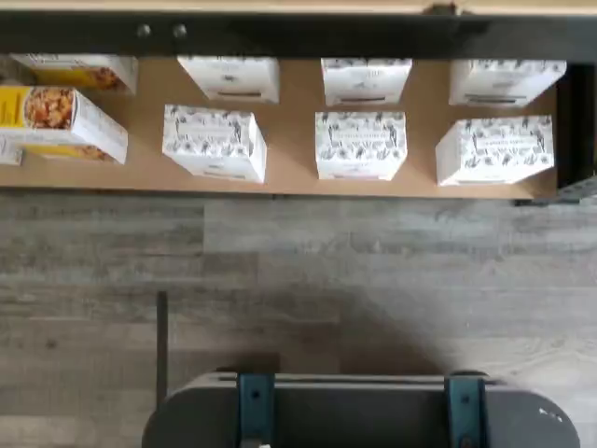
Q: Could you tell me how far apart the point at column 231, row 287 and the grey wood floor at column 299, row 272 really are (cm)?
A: 12.5 centimetres.
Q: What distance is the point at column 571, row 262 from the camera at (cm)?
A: 97.1 centimetres.
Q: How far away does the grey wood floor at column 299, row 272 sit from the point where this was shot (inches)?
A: 39.4 inches.
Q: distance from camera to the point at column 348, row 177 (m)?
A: 0.898 metres.
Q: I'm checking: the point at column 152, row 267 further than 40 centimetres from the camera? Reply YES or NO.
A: YES.
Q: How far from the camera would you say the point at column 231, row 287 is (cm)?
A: 100.5 centimetres.
